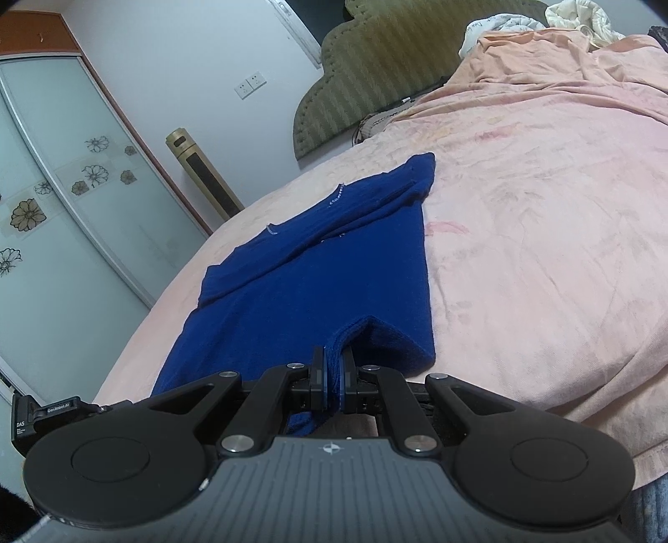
Operator: Compare the spot at column 196, row 89 with the spot at column 84, row 174: which one is closer to the camera?
Robot: spot at column 84, row 174
Operator: I want to know how far the spot at column 547, row 290 is from the camera. [mm]
Robot: 172
Operator: How far from the spot at column 299, row 344 is the spot at column 122, row 179 in mm?
Robot: 1634
Operator: Camera-wise, the spot at column 267, row 327 or the spot at column 299, row 344, which is closer?
Robot: spot at column 299, row 344
Operator: Depth of the spot at column 122, row 179 from the viewer in mm?
Robot: 1322
Operator: Straight-line distance, the spot at column 196, row 89 to the spot at column 117, row 134 in mm?
Robot: 551
